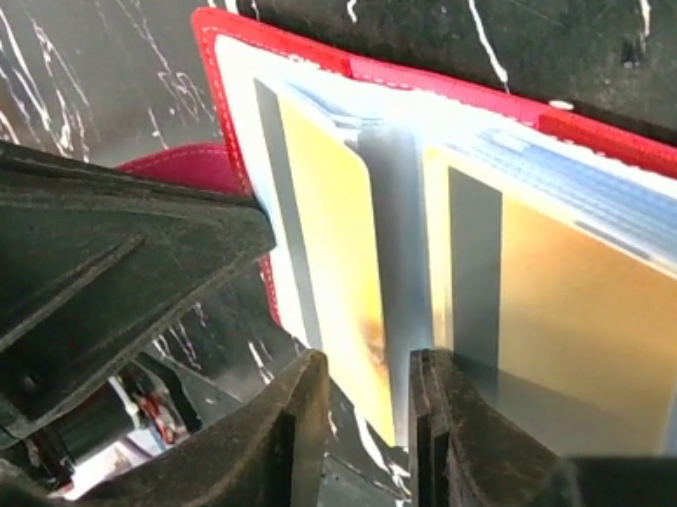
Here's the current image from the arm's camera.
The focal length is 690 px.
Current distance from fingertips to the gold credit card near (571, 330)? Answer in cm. 5.2 centimetres
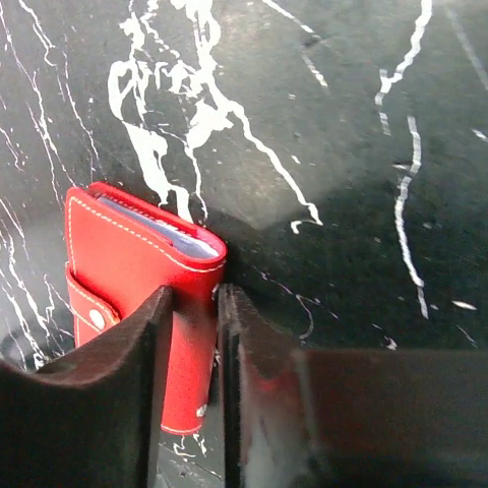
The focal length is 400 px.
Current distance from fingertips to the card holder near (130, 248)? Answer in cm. 3.0 centimetres
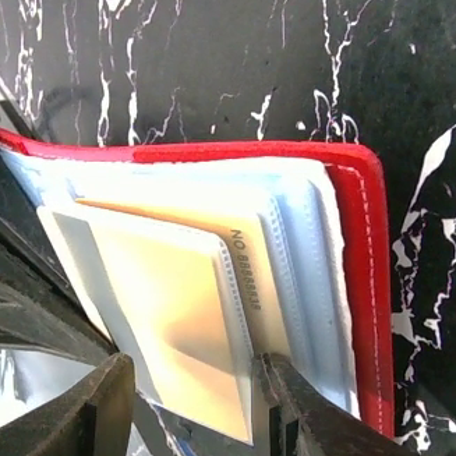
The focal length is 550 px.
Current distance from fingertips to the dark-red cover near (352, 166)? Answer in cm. 6.8 centimetres
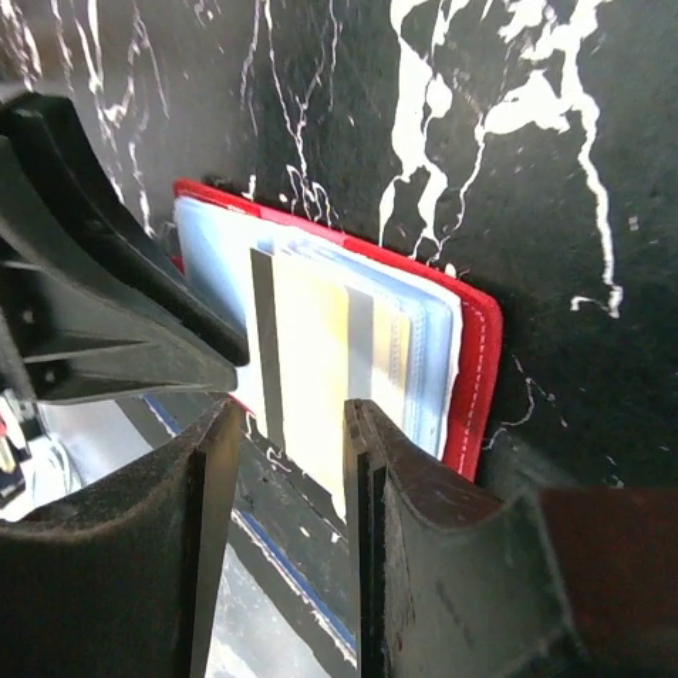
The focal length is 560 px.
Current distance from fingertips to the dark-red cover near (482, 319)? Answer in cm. 5.5 centimetres
